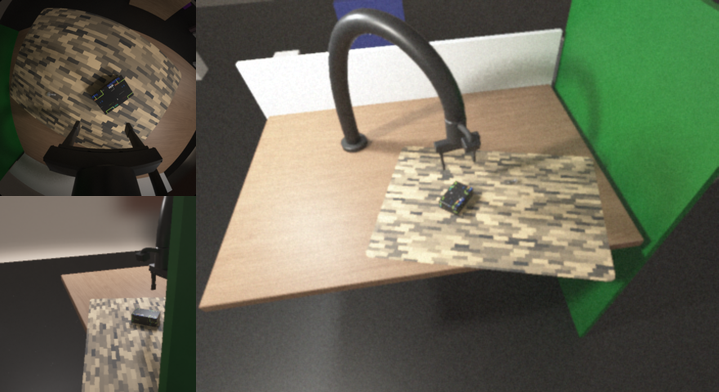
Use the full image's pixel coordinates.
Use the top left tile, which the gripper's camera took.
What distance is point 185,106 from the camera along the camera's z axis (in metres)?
0.240

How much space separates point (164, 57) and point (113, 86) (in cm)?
21.9

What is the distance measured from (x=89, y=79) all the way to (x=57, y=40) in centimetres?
17.4

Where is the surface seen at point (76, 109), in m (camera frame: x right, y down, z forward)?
(-0.066, 0.034, 0.259)

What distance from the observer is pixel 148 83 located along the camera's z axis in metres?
0.231

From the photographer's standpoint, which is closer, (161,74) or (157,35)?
(161,74)

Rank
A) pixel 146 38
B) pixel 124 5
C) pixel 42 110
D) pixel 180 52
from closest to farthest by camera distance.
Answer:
pixel 146 38 → pixel 42 110 → pixel 124 5 → pixel 180 52

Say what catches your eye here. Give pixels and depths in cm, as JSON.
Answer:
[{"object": "box", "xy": [112, 94], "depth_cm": 21.0}, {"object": "bolt", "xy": [49, 94], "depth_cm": 24.2}]

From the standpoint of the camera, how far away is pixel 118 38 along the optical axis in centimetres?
20.4

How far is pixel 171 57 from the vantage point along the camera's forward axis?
20.2 centimetres

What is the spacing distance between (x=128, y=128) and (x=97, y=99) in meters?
0.111

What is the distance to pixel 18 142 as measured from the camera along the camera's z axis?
0.351 meters

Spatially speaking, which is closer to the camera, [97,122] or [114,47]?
[114,47]

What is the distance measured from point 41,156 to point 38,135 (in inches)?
7.94

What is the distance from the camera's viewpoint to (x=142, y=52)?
0.209 metres

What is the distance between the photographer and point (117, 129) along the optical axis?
10.68 inches

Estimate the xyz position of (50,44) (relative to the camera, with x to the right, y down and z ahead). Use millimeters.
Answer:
(-157, -178, 213)

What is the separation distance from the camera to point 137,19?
2.581ft
